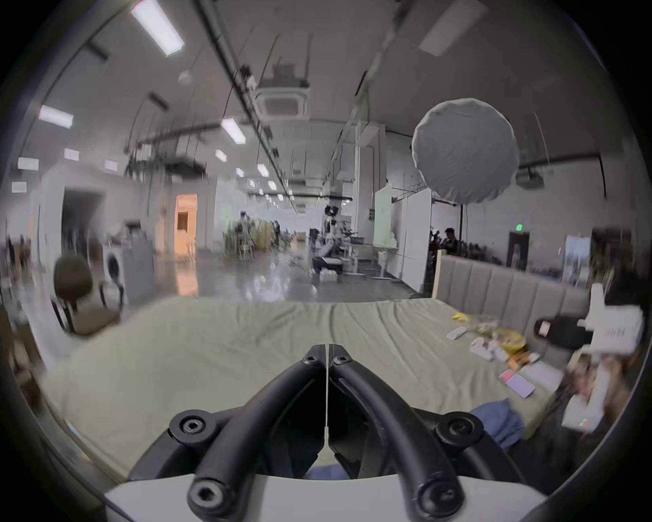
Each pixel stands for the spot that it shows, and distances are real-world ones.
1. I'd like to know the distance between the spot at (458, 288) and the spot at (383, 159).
about 623 cm
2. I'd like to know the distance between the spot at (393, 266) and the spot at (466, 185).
about 324 cm
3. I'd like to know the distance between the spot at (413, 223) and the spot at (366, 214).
about 299 cm
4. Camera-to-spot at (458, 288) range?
about 110 cm
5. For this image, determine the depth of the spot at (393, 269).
about 423 cm
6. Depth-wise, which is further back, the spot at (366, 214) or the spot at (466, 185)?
the spot at (366, 214)
